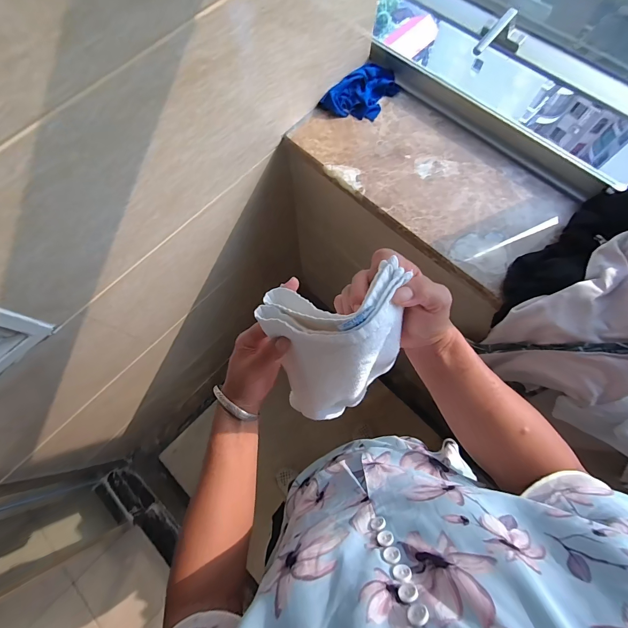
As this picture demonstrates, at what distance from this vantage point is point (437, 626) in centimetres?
18.9

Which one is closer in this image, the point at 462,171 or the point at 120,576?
the point at 462,171

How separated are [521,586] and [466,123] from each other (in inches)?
34.36

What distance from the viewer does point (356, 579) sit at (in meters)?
0.229

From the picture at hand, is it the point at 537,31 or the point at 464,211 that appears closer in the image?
the point at 464,211

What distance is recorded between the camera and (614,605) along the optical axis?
0.186 metres

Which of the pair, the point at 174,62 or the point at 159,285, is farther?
the point at 159,285

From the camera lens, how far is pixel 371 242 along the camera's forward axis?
2.852 feet

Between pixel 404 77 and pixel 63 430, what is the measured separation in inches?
56.47

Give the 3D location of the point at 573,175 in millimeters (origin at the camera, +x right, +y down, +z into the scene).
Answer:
(542, -291, 686)

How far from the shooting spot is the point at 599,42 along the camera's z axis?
31.75 inches

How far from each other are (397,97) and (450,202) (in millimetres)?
335

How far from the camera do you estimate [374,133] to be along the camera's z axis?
780 mm

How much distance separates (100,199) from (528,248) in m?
0.824

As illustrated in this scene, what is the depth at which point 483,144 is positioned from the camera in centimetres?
75.7

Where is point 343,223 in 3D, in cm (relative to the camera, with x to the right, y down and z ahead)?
(8.2, -25.5, 91.1)

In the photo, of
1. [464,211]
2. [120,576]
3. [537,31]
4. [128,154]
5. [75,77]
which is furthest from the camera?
[120,576]

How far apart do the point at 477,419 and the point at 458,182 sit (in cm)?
56.2

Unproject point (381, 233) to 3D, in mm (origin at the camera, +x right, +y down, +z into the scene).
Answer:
(171, -206, 825)

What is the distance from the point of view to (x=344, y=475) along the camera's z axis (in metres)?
0.387

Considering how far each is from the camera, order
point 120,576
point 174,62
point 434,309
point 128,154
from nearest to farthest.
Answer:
1. point 434,309
2. point 174,62
3. point 128,154
4. point 120,576

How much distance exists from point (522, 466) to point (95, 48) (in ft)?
2.359

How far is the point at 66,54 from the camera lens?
15.28 inches
